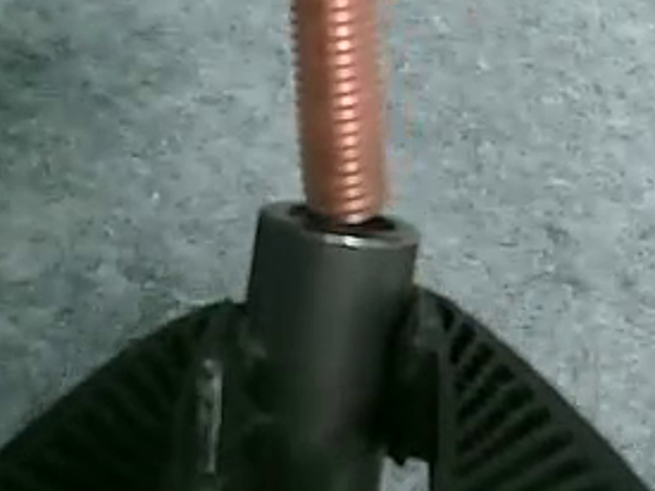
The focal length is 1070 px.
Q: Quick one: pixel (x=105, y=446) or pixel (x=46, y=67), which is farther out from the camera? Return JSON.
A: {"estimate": "pixel (x=46, y=67)"}
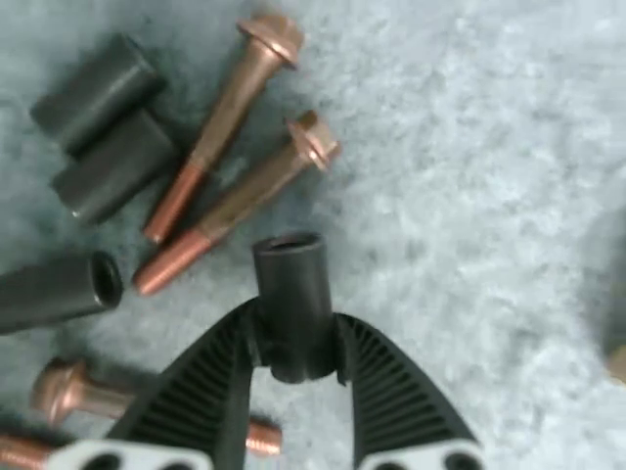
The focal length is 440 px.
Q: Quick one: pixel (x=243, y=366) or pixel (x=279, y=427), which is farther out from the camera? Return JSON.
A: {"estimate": "pixel (x=279, y=427)"}
